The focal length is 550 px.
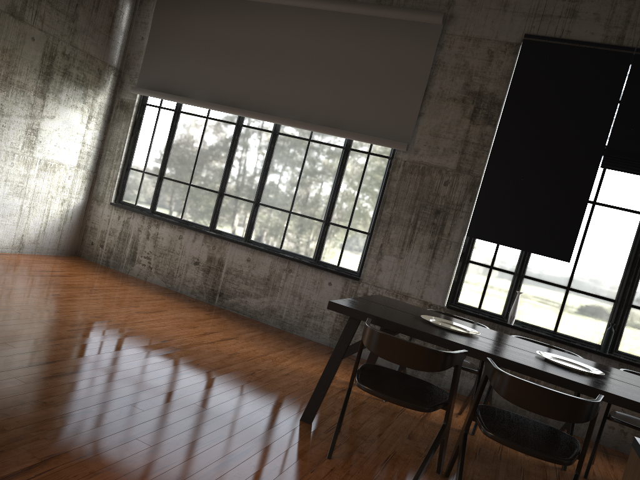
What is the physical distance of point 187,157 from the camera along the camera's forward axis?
8.42 meters

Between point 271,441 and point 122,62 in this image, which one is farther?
point 122,62

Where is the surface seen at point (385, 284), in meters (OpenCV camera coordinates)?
(0.85, 0.34, 7.17)

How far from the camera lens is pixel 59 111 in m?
7.90

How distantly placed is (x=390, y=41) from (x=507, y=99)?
1695mm

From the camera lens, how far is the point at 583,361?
4.99 meters

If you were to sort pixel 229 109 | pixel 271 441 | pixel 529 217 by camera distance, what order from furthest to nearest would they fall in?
pixel 229 109 → pixel 529 217 → pixel 271 441

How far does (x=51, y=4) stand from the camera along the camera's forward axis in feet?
24.1

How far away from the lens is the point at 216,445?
364cm

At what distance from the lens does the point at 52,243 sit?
8.44m

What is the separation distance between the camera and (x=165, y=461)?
3.25 metres

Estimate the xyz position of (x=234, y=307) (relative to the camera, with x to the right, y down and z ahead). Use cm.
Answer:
(-123, 71, 794)

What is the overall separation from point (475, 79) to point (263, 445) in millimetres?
5179

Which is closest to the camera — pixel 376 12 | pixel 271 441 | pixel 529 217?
pixel 271 441

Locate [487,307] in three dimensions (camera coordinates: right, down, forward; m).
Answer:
(2.06, 0.61, 6.82)

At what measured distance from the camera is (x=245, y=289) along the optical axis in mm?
7882

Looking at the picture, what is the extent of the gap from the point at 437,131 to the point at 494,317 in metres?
2.42

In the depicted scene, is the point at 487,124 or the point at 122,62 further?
the point at 122,62

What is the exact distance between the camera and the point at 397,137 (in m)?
7.12

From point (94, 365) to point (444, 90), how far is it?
5.16 meters

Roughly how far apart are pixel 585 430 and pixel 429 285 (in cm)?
240

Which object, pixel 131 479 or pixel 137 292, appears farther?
pixel 137 292

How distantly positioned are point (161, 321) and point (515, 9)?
5.63 meters
